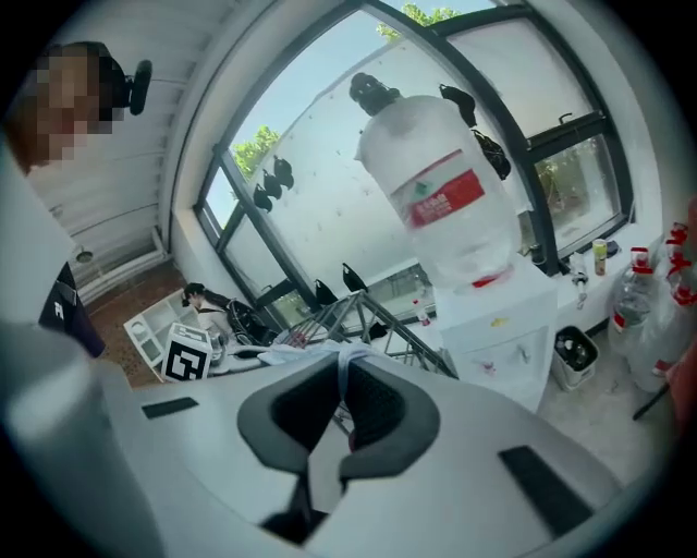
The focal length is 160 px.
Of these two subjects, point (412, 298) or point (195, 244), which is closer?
point (412, 298)

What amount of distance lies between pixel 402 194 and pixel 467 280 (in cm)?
24.6

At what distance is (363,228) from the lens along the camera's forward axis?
3.364 feet

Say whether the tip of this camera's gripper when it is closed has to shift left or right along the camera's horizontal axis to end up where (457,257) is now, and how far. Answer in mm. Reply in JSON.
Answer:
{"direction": "right", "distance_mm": 250}

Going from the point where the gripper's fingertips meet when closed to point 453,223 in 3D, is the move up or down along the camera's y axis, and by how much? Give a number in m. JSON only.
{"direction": "up", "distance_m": 0.151}

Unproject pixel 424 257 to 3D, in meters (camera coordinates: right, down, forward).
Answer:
(0.194, -0.039, 0.379)

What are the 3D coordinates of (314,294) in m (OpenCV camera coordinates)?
(-0.273, 0.184, 1.389)

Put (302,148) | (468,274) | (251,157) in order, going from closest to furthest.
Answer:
(468,274)
(302,148)
(251,157)

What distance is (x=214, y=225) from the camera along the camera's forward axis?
1668mm

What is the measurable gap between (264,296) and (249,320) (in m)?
0.419

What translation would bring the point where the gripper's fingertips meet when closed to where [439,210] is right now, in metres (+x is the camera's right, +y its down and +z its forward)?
(0.189, -0.175, 0.175)

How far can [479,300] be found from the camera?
12.44 inches

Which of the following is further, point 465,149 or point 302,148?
point 302,148

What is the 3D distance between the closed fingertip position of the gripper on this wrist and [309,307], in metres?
1.348

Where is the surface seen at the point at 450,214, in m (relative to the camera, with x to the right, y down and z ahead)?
(0.201, -0.114, 0.273)

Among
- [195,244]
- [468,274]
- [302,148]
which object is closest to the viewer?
[468,274]

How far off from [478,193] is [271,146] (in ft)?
4.482

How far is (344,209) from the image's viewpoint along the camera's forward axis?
40.01 inches

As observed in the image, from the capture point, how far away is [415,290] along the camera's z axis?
42.81 inches

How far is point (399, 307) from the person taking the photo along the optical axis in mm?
1204

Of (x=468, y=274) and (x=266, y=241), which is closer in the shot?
(x=468, y=274)

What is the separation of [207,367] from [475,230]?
50.2 centimetres

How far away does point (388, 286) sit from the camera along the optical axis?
3.802 feet

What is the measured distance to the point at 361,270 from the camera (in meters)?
1.165

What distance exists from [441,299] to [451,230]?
8.68 inches

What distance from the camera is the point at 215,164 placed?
3.931 feet

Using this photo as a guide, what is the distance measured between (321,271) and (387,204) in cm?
71.9
